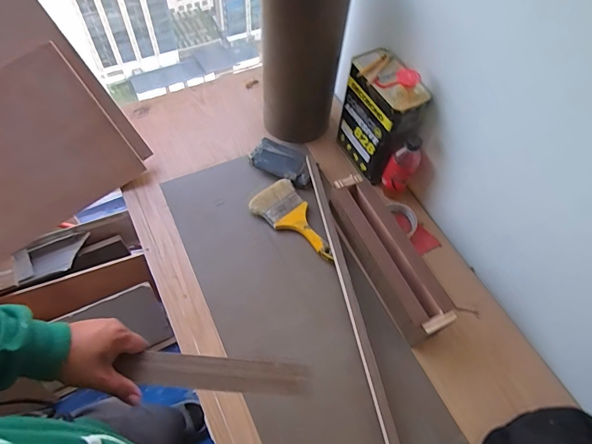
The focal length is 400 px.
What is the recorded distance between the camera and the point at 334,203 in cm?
83.3

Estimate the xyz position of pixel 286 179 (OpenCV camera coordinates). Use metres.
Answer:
(-0.021, -0.097, 0.917)

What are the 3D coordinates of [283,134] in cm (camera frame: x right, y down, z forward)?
(-3.2, -22.5, 103.2)

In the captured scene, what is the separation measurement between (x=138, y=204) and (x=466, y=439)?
0.795m

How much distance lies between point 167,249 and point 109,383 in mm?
394

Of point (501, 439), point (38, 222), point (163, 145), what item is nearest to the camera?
point (501, 439)

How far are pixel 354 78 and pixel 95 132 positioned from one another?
555 mm

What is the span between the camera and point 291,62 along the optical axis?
0.857 meters

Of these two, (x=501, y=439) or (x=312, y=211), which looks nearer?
(x=501, y=439)

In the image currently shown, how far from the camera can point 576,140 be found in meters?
0.841

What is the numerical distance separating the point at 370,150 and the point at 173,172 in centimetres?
46.0

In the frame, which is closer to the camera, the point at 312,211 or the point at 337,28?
the point at 337,28

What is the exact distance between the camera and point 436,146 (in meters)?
0.826

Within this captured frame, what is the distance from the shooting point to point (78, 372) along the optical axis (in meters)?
0.458

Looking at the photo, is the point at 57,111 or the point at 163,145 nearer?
the point at 57,111

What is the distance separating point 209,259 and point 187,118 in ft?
1.369

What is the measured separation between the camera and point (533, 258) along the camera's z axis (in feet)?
2.843

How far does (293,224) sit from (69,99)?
0.525 meters

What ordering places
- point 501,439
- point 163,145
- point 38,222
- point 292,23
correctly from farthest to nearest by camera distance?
point 163,145
point 38,222
point 292,23
point 501,439

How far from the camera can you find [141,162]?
0.909m

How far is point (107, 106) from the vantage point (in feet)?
2.816

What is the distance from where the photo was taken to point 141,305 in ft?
4.106

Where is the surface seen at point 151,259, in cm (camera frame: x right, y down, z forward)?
(-29.5, 7.6, 82.4)
